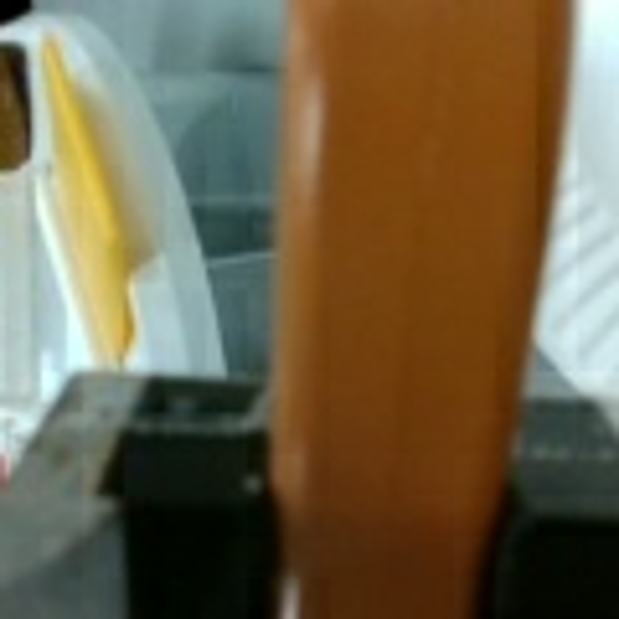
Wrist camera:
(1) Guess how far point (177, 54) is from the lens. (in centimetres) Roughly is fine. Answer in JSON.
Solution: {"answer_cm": 36}
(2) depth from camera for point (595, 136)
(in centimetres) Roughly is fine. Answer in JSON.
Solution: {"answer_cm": 18}
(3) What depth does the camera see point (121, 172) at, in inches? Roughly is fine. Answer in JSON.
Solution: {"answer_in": 7}
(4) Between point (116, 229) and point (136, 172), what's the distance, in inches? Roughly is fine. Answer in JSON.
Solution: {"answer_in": 1}
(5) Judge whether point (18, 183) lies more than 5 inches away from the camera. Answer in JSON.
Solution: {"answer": true}
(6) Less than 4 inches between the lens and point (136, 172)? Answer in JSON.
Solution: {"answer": false}
